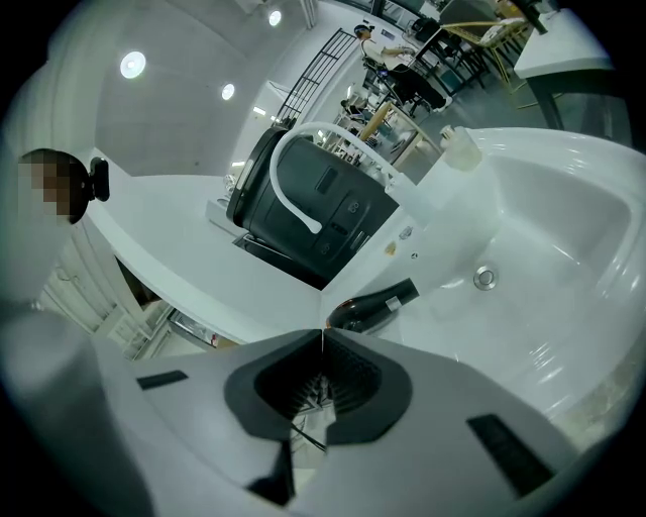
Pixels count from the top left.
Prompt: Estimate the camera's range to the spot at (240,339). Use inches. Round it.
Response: approx. 20 inches

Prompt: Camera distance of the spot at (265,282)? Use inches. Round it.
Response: approx. 20 inches

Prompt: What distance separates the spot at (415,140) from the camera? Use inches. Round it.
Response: approx. 30 inches

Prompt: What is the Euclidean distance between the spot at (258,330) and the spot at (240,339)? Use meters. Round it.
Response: approx. 0.16 meters

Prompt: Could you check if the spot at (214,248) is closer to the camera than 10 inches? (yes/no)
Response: no

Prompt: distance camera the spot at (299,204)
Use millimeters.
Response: approx. 630 millimeters

